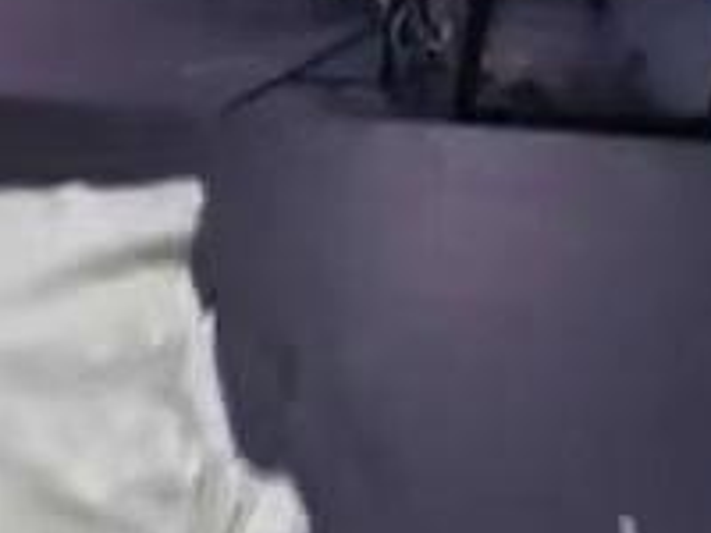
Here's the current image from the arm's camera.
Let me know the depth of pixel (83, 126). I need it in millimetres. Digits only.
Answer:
641
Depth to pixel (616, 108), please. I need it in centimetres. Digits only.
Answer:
278.8
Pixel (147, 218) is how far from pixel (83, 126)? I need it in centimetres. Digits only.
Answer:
11.7
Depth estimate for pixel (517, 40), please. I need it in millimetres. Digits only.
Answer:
3083
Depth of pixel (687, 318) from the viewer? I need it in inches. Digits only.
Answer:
21.0
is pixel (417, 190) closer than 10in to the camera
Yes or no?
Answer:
No.
